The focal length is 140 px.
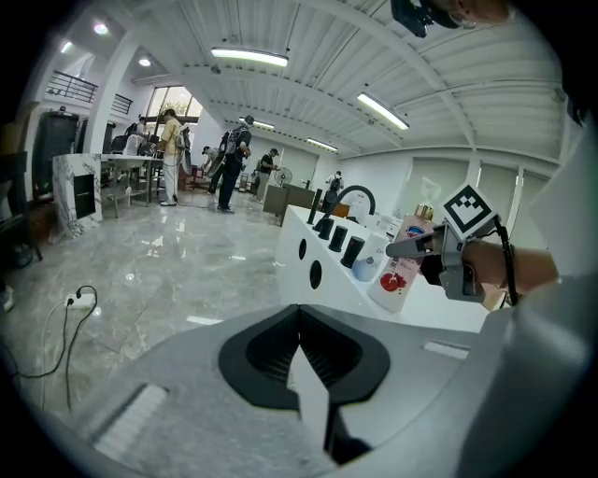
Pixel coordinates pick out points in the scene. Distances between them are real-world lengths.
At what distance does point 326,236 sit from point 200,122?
7282 millimetres

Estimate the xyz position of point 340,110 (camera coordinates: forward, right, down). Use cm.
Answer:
(241.4, 93.8, -276.7)

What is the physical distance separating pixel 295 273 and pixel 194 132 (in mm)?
7227

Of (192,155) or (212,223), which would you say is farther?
(192,155)

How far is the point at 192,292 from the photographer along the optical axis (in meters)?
0.745

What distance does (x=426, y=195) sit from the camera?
244.1 centimetres

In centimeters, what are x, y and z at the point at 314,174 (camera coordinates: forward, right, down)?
(535.9, 66.5, -250.5)

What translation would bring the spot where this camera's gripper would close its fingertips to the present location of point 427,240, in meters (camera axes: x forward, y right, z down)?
(0.074, 0.205, -0.047)

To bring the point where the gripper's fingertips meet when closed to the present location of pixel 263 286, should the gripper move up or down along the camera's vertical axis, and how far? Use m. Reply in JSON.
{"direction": "down", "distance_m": 0.329}

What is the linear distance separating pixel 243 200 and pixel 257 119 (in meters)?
2.785

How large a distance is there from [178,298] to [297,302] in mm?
721

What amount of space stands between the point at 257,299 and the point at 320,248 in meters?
0.641

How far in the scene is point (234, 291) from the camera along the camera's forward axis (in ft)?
2.919

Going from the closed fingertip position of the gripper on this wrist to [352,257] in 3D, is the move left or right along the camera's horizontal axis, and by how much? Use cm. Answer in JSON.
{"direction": "right", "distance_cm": 14.4}

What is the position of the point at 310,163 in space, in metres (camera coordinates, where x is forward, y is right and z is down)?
(5.212, 0.510, -2.883)

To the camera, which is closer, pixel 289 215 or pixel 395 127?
pixel 289 215

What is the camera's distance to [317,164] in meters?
5.236

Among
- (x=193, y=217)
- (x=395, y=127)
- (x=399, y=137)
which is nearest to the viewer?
(x=193, y=217)

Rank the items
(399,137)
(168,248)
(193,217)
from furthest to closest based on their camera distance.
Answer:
(399,137) > (193,217) > (168,248)

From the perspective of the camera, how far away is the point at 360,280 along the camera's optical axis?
32.5 centimetres

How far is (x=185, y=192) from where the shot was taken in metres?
3.105

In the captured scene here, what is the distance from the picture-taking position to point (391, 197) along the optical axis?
341.3 cm

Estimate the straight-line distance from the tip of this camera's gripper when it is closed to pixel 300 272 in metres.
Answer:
0.582

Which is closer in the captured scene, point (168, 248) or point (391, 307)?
point (391, 307)

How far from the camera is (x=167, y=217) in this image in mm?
1576

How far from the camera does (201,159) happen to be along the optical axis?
15.800ft

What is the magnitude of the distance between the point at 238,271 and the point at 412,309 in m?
1.140
